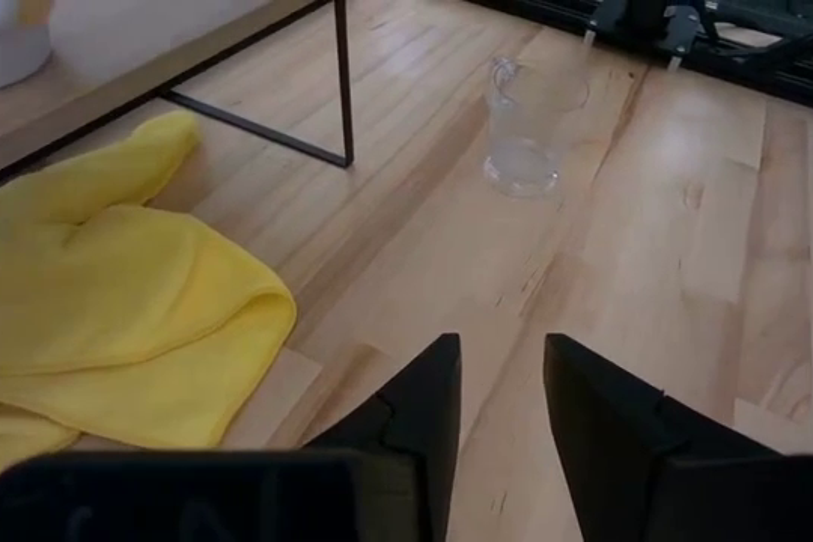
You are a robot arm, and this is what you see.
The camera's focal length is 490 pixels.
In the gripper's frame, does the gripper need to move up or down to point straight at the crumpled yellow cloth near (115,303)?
down
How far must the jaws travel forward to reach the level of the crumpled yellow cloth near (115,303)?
15cm
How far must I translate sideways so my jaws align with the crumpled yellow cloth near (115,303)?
20cm left
